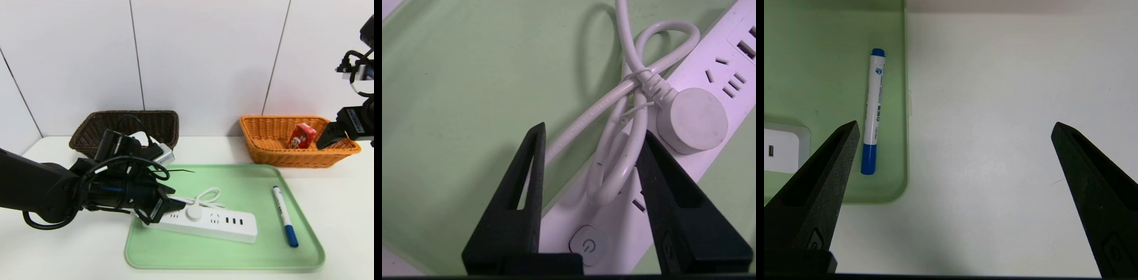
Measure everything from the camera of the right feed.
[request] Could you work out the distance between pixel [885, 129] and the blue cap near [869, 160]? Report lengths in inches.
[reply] around 1.6 in
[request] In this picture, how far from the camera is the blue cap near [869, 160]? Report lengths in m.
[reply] around 0.294 m
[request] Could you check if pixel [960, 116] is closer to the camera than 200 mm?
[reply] no
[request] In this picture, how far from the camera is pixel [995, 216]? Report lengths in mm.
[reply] around 351 mm
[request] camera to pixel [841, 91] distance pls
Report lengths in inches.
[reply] around 11.2 in
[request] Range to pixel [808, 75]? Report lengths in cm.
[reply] around 27.6 cm
